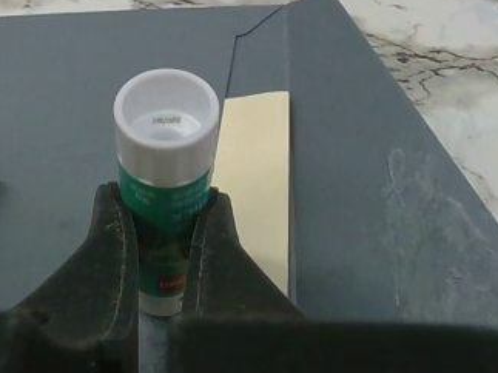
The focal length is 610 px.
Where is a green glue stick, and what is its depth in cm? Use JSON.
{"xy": [167, 110], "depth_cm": 11.0}
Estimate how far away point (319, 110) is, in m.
0.192
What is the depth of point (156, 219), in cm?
12.1
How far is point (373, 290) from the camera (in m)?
0.156
